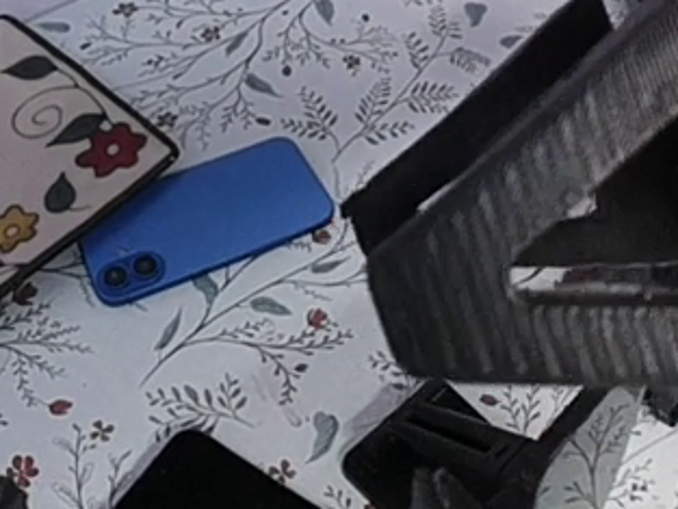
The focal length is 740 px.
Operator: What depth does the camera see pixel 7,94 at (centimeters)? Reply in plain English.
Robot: The camera sees pixel 7,94 at a depth of 46.1cm.
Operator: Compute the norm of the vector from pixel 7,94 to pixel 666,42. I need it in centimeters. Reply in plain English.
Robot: From pixel 7,94 to pixel 666,42 it is 48.0cm.
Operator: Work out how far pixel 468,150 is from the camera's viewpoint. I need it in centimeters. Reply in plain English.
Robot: From the viewpoint of this photo, pixel 468,150 is 15.8cm away.
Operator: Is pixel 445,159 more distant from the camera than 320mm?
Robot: Nope
